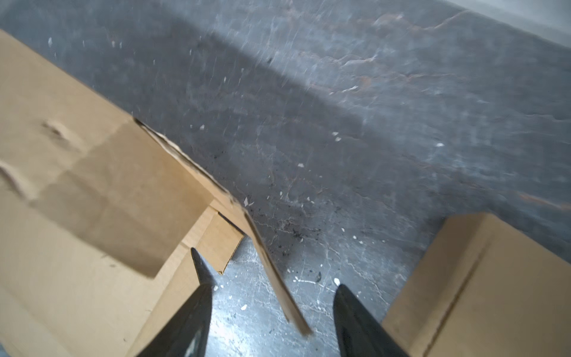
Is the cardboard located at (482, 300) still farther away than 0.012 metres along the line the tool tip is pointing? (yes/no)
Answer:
Yes
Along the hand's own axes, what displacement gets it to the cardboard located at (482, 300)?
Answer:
15.2 centimetres to the right, 4.9 centimetres down, 2.8 centimetres forward
